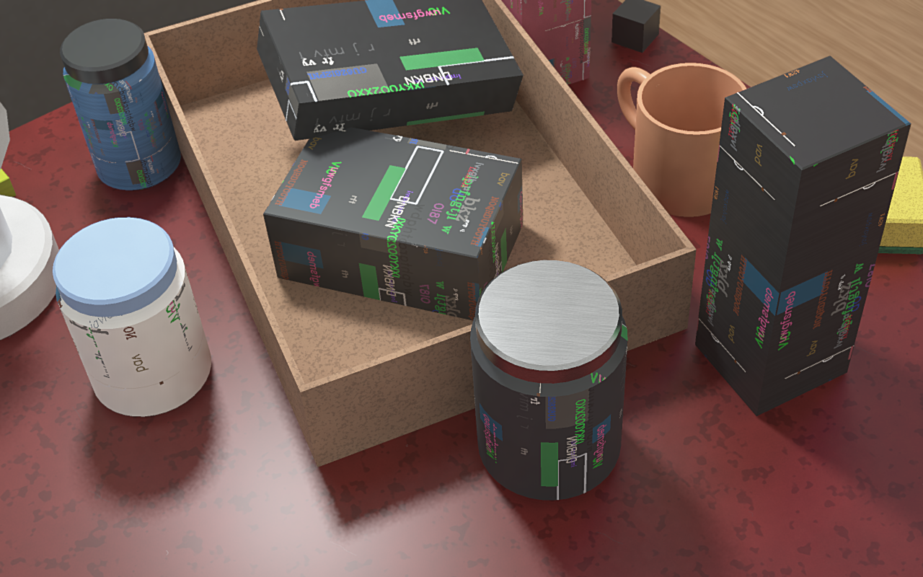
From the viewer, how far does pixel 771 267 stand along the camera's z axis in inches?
29.24

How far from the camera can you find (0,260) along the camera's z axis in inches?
35.50

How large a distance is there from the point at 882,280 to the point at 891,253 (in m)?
0.028

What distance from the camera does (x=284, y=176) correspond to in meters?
0.999

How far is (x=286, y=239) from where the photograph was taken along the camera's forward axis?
893 millimetres

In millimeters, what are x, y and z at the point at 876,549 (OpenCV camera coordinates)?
(238, 150, 763)

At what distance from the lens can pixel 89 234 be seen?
0.811m

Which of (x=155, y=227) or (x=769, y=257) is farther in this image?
(x=155, y=227)

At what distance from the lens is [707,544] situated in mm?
771

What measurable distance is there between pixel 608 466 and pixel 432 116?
304 millimetres

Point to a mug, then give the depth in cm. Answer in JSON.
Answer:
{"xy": [673, 151], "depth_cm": 91.1}

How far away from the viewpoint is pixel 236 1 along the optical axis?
5.134 feet

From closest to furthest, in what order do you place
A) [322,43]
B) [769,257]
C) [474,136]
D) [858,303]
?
1. [769,257]
2. [858,303]
3. [322,43]
4. [474,136]

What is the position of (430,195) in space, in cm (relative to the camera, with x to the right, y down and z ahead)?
(-2.0, -6.2, 88.4)

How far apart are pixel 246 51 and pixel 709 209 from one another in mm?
384

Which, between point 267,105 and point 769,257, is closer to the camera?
point 769,257

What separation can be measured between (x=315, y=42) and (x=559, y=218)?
0.212 metres

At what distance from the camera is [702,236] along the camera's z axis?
93.8 centimetres
